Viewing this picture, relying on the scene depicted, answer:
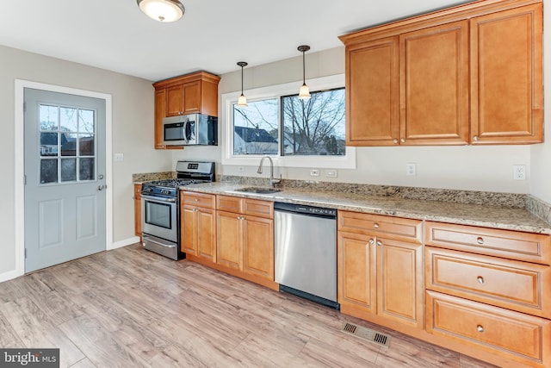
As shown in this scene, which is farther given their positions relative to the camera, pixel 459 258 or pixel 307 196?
pixel 307 196

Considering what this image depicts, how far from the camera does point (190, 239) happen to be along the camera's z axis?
335cm

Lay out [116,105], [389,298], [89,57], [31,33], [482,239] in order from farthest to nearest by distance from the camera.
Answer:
1. [116,105]
2. [89,57]
3. [31,33]
4. [389,298]
5. [482,239]

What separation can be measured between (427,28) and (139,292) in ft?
10.9

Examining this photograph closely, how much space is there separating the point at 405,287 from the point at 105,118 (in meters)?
3.95

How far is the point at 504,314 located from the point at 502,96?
139 centimetres

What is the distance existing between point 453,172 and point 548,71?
0.88 metres

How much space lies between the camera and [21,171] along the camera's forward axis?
9.85 feet

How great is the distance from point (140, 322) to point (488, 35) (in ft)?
10.7

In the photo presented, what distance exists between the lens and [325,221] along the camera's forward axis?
2.28 metres

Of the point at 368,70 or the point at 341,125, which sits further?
the point at 341,125

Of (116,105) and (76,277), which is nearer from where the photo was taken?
(76,277)

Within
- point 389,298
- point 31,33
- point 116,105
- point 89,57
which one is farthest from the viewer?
point 116,105

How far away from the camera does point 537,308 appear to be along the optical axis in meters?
1.58

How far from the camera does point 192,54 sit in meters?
3.11

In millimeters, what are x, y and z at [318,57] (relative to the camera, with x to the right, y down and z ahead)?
(465, -1354, 2998)

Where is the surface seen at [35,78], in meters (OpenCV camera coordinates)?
(-2.63, -1.15, 3.08)

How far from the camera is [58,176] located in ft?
10.8

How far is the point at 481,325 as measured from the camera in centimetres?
173

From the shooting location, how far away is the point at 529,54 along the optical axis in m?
1.81

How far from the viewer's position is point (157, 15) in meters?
2.05

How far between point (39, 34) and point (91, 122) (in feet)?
3.84

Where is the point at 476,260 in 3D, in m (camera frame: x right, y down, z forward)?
(1.24, 0.47, 1.72)
